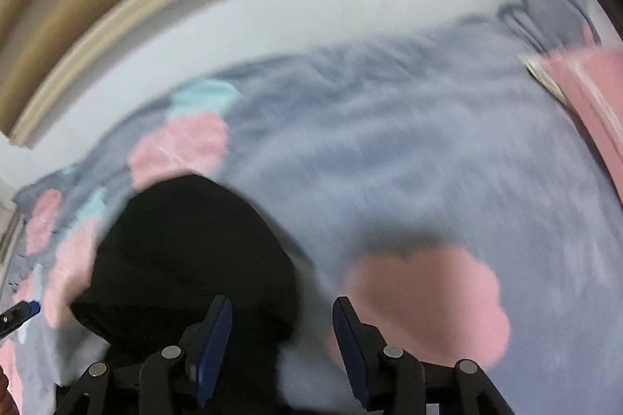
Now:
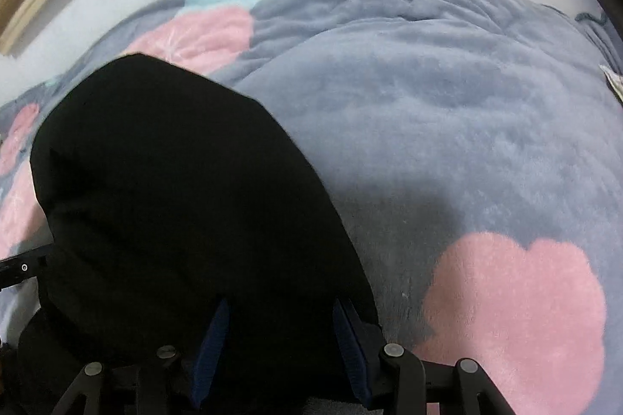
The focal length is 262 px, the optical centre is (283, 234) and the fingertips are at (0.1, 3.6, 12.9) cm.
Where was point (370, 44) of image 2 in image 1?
[303, 138]
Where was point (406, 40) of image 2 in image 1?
[328, 125]
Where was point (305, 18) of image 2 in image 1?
[261, 118]
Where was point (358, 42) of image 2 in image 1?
[294, 140]
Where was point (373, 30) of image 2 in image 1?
[305, 124]
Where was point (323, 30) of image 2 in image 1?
[274, 129]
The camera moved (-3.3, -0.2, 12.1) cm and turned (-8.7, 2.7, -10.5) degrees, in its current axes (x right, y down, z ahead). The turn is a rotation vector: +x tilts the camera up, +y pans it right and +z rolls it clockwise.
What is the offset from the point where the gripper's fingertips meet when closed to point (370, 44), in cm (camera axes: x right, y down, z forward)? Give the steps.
Match in image 1: (303, 138)
Lens distortion: too large to triangulate
Depth ~ 15.4 cm
Right of the camera ~ 6.7 cm
Down from the camera ~ -14.8 cm
Offset = (right, down, depth) - fingertips = (6.7, -14.8, 15.4) - (0.1, 3.6, 12.9) = (6.6, -18.4, 2.5) cm
Is that point where the fingertips would close? no
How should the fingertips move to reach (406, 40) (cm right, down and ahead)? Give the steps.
Match in image 1: (328, 125)
Lens distortion: too large to triangulate
Depth ~ 14.7 cm
Right of the camera ~ 9.8 cm
Down from the camera ~ -15.5 cm
Offset = (right, down, depth) - fingertips = (9.8, -15.5, 14.7) - (0.1, 3.6, 12.9) = (9.7, -19.1, 1.8) cm
Is that point where the fingertips would close? no
